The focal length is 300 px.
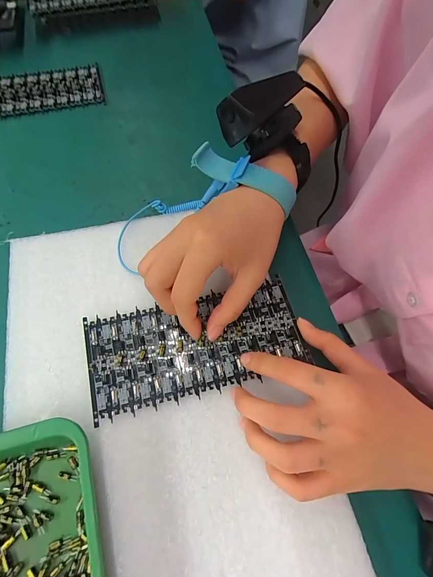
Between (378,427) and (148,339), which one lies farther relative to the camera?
(148,339)

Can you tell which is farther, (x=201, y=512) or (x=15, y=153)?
(x=15, y=153)

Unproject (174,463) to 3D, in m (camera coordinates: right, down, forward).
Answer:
(-0.029, 0.118, 0.194)

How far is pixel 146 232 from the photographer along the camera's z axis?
0.28 m

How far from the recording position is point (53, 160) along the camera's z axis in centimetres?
32.3

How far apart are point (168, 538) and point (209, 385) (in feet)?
0.31

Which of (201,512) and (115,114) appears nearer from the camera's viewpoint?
(201,512)

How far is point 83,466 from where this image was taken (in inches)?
6.56

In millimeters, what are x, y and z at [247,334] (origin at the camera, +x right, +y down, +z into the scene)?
(24, 37, 236)

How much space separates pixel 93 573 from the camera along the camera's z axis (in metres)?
0.15

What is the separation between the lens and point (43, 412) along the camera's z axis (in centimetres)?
20.3

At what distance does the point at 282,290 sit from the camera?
10.03 inches

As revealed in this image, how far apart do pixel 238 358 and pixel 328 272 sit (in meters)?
0.19

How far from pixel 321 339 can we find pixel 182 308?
0.353 ft

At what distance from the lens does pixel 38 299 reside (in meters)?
0.24

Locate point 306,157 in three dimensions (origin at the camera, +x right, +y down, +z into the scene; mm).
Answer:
(69, -100, 239)

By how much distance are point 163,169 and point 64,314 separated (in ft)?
0.62

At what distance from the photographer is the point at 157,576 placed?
0.549 ft

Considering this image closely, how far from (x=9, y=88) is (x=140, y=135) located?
0.17 m

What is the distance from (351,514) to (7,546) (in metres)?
0.21

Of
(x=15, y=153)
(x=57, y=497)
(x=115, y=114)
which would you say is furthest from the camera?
(x=115, y=114)

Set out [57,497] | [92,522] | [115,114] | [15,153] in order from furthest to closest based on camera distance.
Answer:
[115,114] > [15,153] > [57,497] > [92,522]

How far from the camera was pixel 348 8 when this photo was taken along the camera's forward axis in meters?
0.26
